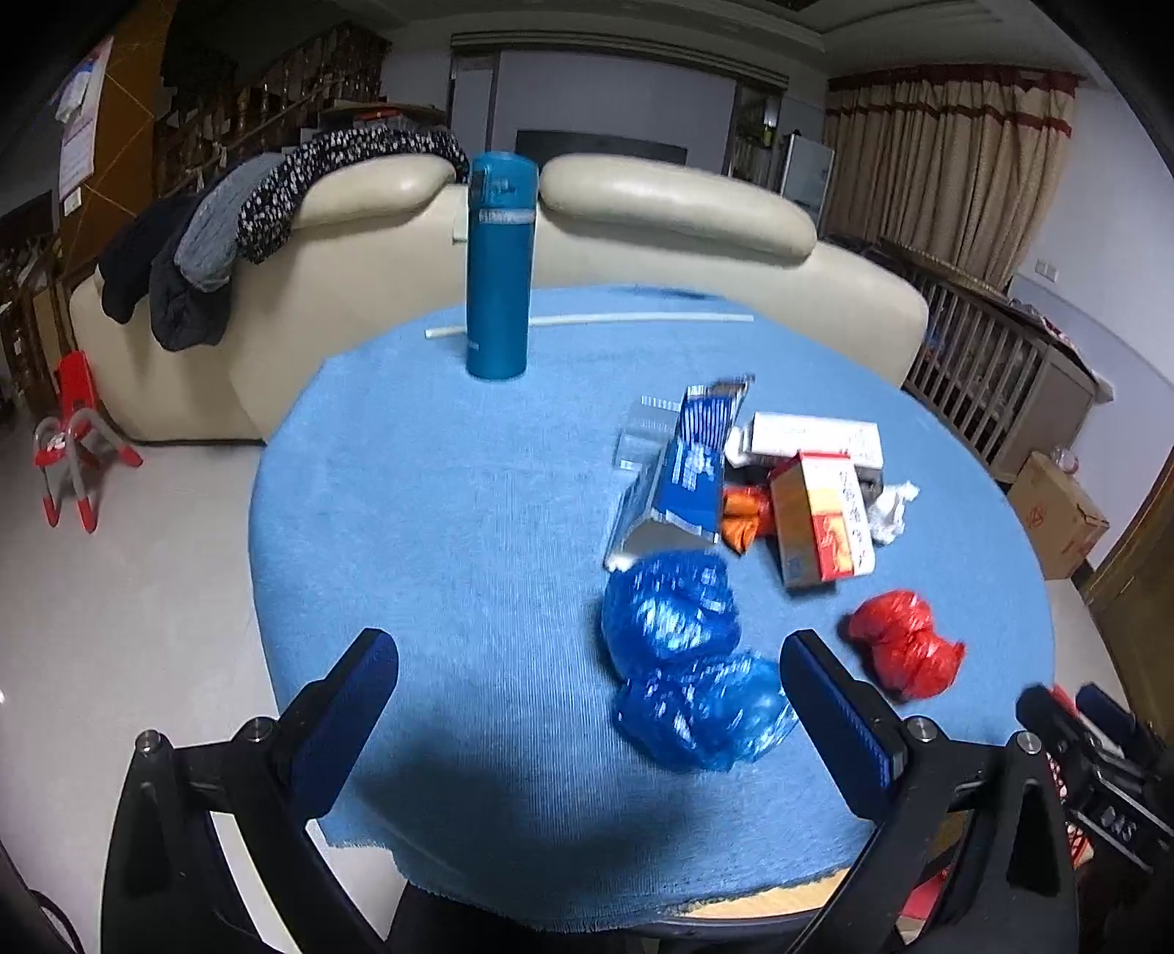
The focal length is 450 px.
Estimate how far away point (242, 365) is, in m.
0.836
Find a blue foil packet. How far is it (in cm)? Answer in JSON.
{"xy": [687, 478], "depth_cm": 25.8}
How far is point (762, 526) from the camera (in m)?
0.296
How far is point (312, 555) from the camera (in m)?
0.247
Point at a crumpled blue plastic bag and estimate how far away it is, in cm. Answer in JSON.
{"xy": [683, 654], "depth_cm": 17.7}
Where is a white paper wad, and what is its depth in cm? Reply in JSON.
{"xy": [892, 507], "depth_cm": 29.7}
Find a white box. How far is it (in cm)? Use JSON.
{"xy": [811, 437], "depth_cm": 30.1}
